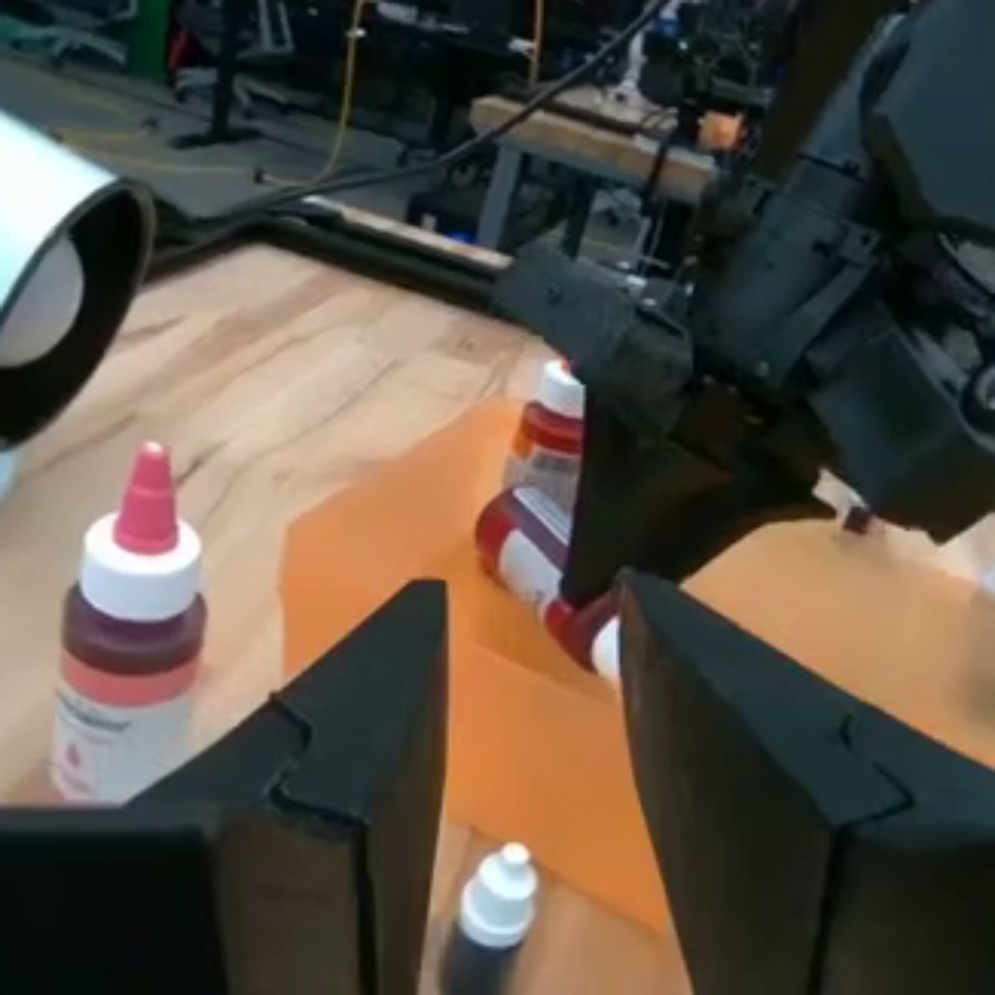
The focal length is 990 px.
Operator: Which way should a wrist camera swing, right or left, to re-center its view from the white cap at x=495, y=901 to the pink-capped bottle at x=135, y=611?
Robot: left
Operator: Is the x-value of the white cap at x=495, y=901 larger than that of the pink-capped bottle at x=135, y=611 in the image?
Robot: yes
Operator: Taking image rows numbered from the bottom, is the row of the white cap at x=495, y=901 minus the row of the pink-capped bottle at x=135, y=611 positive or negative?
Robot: negative
